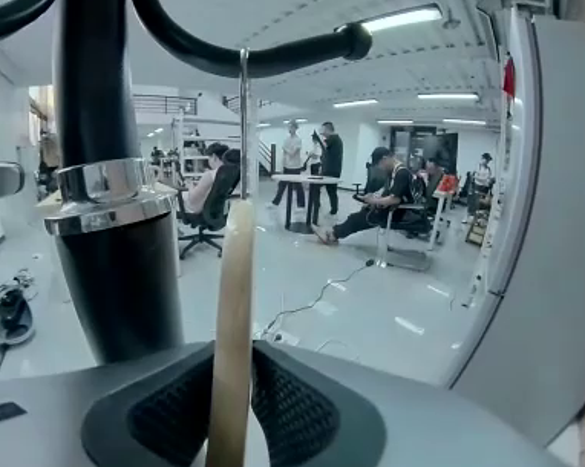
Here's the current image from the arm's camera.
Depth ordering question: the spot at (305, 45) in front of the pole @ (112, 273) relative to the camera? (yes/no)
no

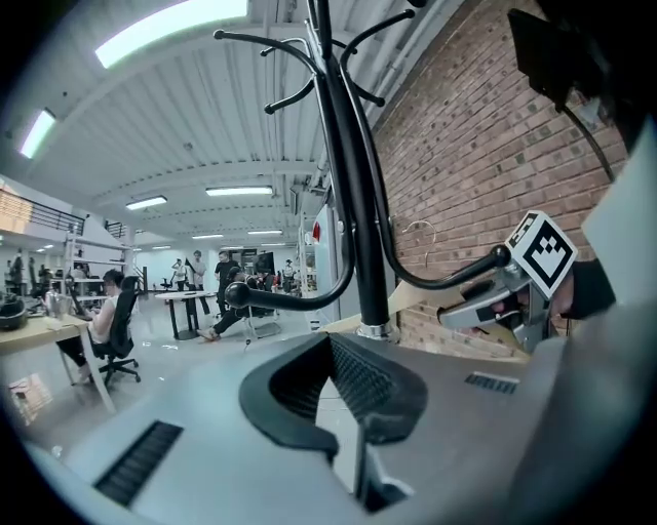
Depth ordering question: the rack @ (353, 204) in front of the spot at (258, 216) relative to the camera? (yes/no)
yes

